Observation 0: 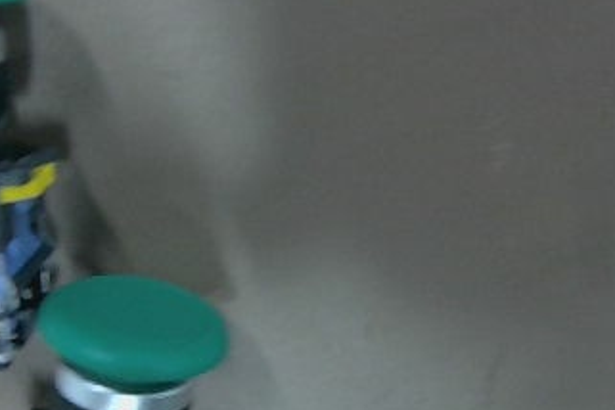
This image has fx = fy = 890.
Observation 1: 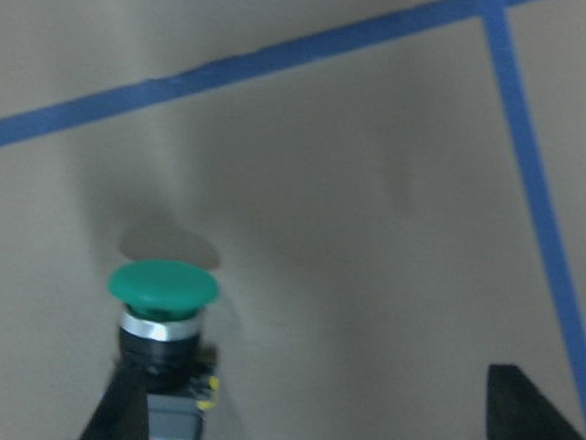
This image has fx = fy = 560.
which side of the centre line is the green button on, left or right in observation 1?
left

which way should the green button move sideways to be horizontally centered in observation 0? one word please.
right

